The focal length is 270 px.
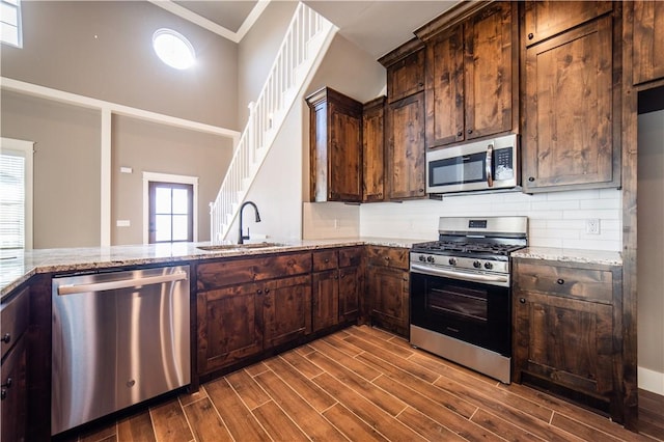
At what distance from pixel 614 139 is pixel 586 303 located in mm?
1073

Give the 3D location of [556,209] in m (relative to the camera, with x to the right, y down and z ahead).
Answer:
(1.90, -0.10, 2.29)

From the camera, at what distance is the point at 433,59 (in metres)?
2.68

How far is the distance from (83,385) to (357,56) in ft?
12.0

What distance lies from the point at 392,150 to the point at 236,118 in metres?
5.55

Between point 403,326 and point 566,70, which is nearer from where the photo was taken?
point 566,70

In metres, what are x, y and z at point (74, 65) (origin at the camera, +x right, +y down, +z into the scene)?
(-4.77, -2.87, 5.01)

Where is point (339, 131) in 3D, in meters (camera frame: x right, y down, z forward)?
(0.09, -1.08, 3.25)

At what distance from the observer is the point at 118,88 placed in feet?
18.0

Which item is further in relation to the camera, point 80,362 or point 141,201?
point 141,201

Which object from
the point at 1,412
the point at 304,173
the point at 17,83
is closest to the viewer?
the point at 1,412

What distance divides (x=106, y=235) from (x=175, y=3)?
5.25 metres

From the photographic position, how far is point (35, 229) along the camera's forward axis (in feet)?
15.5

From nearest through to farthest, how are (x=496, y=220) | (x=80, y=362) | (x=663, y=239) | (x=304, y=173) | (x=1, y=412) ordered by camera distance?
(x=1, y=412) < (x=80, y=362) < (x=663, y=239) < (x=496, y=220) < (x=304, y=173)

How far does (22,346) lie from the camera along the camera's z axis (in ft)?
4.18

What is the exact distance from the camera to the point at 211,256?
1.96 metres

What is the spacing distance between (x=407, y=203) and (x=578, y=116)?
177 centimetres

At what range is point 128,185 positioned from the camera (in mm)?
5695

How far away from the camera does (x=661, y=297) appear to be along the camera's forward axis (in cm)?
188

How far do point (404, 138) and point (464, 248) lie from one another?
1418 mm

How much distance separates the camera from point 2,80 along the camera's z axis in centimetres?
437

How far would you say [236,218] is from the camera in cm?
448

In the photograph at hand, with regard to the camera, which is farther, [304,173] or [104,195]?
[104,195]
